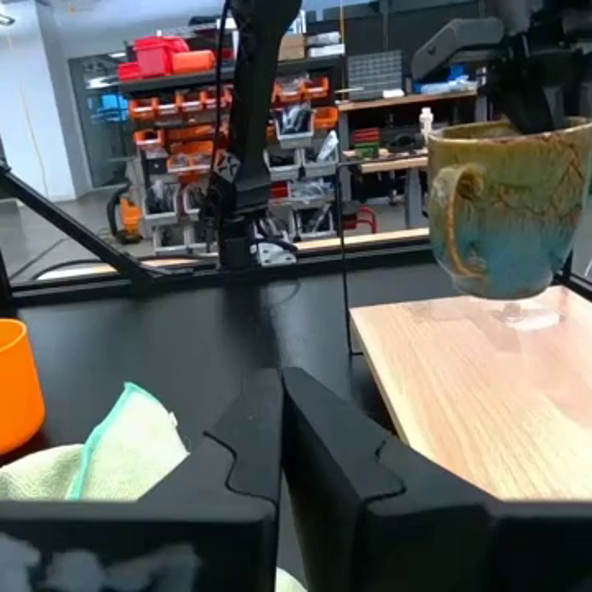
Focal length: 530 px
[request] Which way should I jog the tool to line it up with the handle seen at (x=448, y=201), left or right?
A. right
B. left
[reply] A. right
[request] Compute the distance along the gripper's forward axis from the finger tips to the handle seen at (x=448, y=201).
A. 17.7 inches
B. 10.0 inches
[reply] B. 10.0 inches
